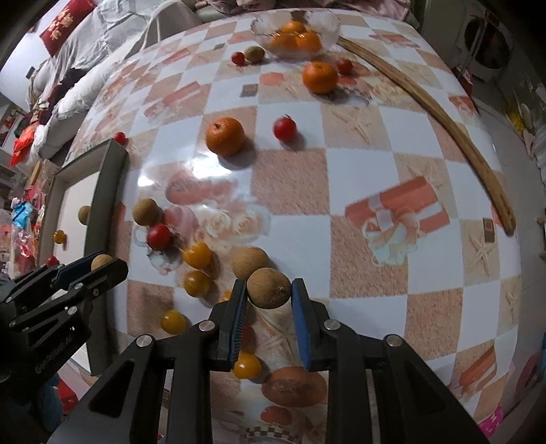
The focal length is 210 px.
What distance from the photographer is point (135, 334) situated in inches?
6.59

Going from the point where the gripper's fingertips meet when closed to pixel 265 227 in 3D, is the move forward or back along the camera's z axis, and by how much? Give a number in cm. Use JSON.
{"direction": "forward", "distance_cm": 3.7}

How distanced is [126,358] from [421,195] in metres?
0.222

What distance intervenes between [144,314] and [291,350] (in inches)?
5.65

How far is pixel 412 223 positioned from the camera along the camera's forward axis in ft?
0.474

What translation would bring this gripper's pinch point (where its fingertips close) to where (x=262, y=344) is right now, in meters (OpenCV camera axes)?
(-0.005, 0.050, 0.018)

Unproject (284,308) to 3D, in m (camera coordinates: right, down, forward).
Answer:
(0.013, 0.057, 0.151)

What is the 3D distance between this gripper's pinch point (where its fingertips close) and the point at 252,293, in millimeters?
20

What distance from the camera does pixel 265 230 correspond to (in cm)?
16.6

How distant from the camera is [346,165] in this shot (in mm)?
165

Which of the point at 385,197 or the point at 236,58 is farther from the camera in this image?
the point at 236,58

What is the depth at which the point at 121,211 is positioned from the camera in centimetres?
20.2

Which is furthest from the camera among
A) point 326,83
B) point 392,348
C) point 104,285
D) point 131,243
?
point 131,243

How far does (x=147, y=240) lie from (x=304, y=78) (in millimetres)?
224

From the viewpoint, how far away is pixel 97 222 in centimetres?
17.9

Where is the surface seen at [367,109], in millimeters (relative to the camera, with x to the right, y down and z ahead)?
(104, -129, 174)

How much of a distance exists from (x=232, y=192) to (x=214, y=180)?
0.023 meters

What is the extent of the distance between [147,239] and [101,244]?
8.6cm

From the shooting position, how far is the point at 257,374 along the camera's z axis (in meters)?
0.130

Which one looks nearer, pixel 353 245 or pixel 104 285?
pixel 104 285

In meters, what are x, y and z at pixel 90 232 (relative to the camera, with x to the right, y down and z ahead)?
(-0.194, 0.000, 0.169)

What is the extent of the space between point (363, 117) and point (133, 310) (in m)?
0.306

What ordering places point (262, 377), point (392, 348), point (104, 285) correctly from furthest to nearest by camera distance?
1. point (262, 377)
2. point (104, 285)
3. point (392, 348)

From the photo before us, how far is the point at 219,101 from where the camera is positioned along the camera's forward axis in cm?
20.9

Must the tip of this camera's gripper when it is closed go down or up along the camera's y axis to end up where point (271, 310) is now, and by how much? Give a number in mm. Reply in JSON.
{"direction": "down", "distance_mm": 22}

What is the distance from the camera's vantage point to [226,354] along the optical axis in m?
0.062
